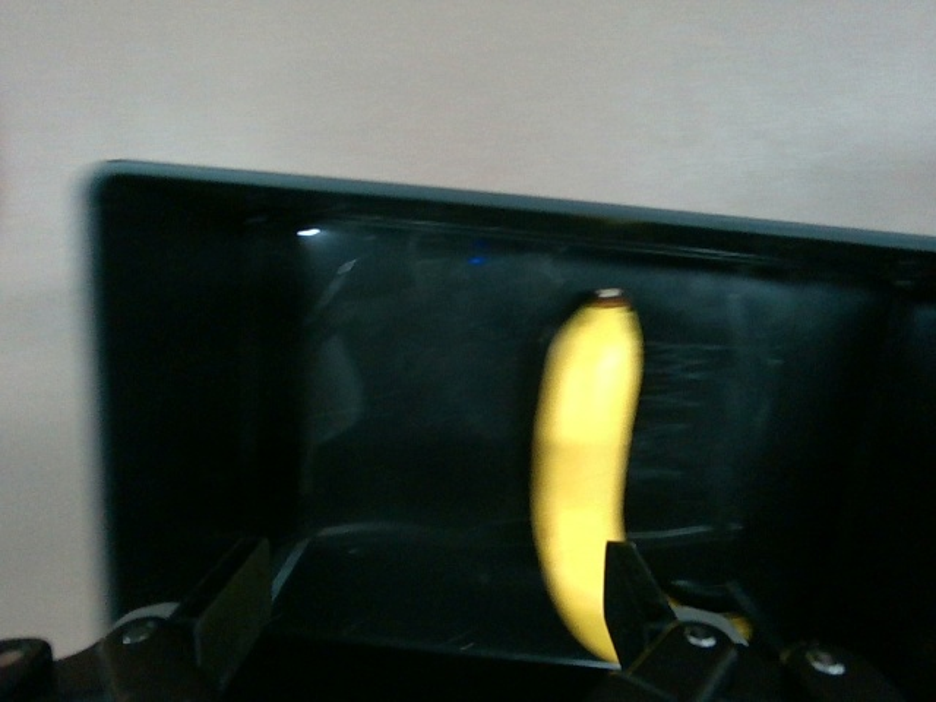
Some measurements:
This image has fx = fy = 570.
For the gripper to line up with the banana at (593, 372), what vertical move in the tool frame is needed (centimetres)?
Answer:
up 5.0 cm
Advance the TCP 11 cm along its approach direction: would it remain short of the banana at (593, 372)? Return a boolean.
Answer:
false
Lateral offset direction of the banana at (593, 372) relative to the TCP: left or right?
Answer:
right
